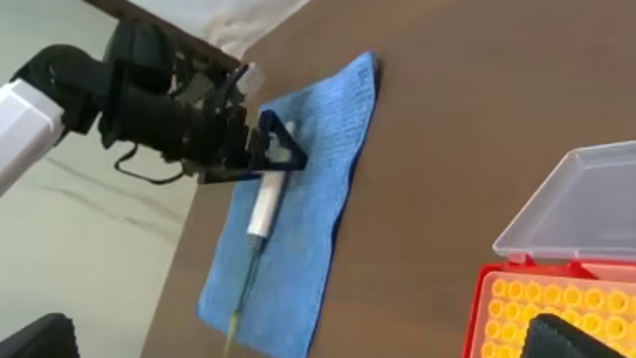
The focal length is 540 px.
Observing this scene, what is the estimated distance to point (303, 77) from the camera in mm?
702

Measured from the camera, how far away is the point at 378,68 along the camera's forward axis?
1.766 feet

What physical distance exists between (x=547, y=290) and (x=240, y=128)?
0.395 meters

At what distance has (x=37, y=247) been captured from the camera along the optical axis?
1562mm

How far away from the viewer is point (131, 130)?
20.80 inches

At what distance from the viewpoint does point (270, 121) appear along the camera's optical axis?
22.68 inches

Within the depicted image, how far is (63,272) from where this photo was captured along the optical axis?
62.38 inches

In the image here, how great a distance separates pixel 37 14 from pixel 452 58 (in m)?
1.589

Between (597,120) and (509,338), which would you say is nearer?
(509,338)

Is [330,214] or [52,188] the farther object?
[52,188]

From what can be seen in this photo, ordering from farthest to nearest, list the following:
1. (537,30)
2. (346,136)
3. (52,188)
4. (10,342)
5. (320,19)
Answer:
(52,188) > (320,19) > (346,136) > (537,30) > (10,342)

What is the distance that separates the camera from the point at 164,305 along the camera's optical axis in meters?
0.865

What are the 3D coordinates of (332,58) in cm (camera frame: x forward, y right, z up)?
(64.4, 1.6, 14.4)

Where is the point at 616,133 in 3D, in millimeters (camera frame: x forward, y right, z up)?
(292, 159, 24)

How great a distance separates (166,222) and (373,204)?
137.2 centimetres

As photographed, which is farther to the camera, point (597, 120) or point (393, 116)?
point (393, 116)

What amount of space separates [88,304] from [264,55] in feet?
3.612

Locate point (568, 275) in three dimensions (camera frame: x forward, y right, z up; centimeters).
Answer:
(21.8, 9.9, -3.8)

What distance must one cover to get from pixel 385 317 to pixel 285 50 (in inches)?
19.76

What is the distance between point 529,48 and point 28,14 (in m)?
1.669

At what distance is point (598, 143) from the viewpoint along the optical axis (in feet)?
0.979

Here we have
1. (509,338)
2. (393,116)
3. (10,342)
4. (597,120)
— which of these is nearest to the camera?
(10,342)

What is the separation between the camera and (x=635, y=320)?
19.1 cm
